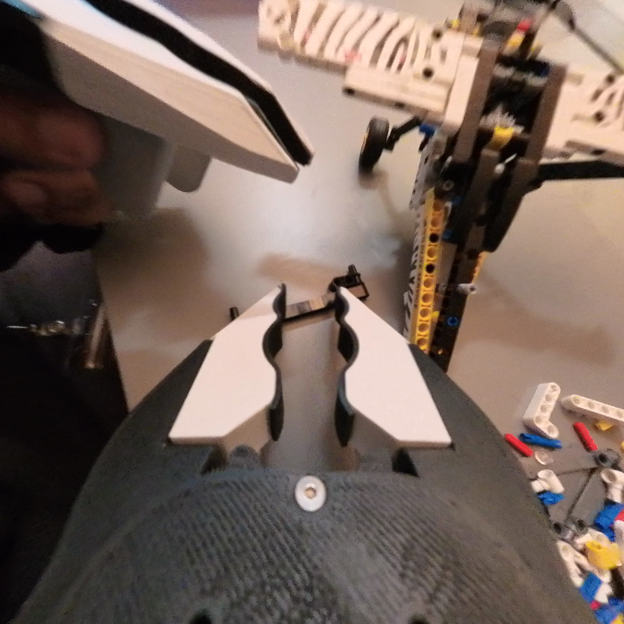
Q1. Depth of the surface at 302,178 minus depth of the surface at 47,72?
Options: 28.4cm | 13.6cm
A1. 13.6cm

Q2. Depth of the thin black beam at 305,312 minus depth of the surface at 259,132?
Options: 5.4cm | 3.7cm | 11.6cm | 7.9cm
A2. 7.9cm

Q3. Depth of the surface at 332,462 minus depth of the surface at 126,133?
Options: 7.9cm | 5.5cm
A3. 5.5cm

